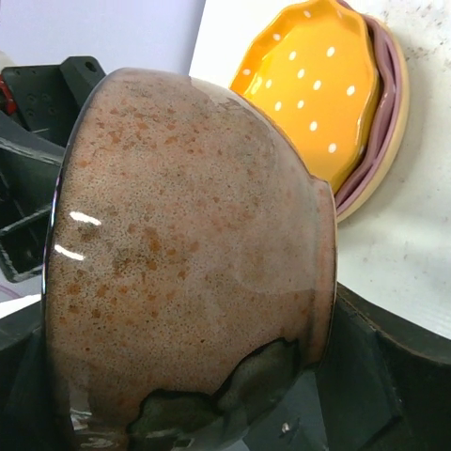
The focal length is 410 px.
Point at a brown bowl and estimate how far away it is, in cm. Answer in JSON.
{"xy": [190, 288], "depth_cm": 8.7}
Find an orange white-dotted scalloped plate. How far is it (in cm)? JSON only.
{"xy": [305, 77], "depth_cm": 34.8}
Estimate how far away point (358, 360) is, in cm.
9.4
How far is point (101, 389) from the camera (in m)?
0.086
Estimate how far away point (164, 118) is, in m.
0.098
